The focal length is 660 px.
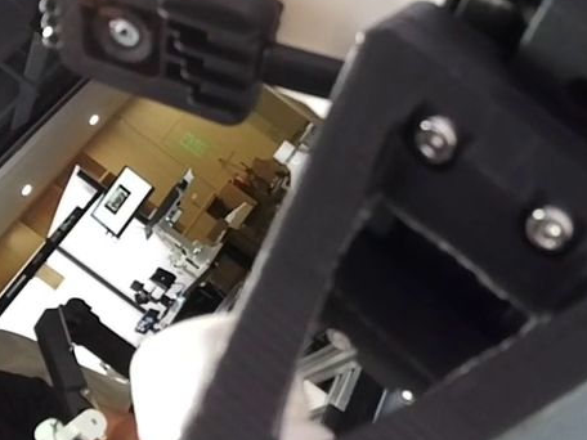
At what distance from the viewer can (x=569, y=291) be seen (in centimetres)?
9.3

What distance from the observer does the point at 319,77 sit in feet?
0.455

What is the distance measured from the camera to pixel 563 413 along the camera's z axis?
1.403ft

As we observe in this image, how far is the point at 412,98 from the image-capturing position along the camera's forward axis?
0.303 ft

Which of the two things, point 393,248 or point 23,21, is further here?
point 23,21

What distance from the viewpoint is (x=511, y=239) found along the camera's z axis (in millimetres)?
95

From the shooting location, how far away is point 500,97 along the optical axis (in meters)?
0.091

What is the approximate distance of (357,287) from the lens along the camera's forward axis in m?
0.133

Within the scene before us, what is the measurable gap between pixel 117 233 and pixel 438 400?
12.032ft

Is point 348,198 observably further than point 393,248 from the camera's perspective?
No

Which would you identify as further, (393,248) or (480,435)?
(393,248)

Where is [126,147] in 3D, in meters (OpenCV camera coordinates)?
(-1.362, -0.592, 5.237)

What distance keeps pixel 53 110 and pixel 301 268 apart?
5.493m

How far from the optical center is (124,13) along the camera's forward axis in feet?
0.442

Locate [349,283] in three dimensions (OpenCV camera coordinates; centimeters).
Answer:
(1.1, 1.3, 13.3)

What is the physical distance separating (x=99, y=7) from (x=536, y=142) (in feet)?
0.314

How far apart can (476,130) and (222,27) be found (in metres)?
0.063

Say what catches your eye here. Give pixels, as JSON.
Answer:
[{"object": "bottle", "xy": [189, 391]}]
